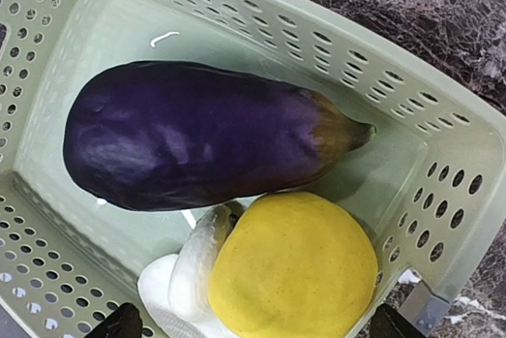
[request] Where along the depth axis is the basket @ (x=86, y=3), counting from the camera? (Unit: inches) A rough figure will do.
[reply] 8 inches
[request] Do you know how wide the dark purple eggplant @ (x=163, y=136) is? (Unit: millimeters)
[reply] 58 millimeters
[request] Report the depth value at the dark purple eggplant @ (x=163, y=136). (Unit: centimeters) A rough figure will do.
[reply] 13 centimeters
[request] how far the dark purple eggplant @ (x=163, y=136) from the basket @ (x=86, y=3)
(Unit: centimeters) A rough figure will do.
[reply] 16 centimeters
